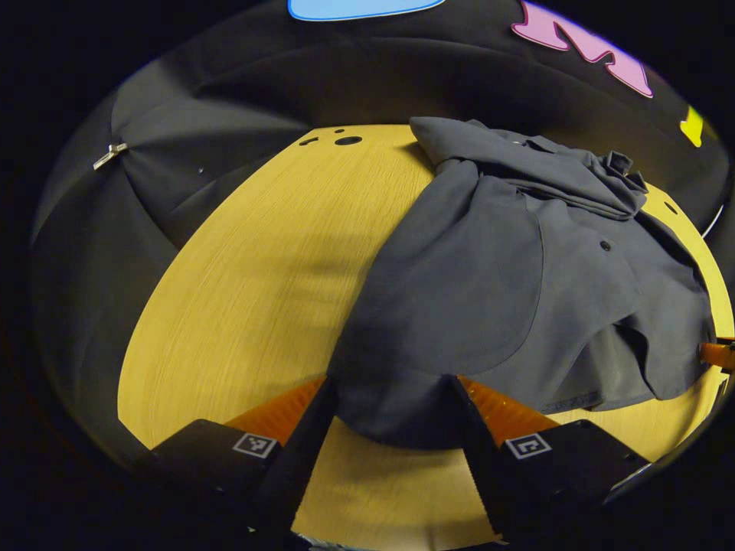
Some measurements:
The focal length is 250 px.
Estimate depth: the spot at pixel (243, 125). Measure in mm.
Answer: Around 424 mm
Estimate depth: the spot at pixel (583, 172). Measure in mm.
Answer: Around 212 mm
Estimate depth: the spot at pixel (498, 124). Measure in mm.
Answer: Around 378 mm
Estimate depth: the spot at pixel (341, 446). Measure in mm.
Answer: Around 120 mm
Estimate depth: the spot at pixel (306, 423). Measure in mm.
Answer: Around 86 mm
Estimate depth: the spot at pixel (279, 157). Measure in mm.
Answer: Around 421 mm
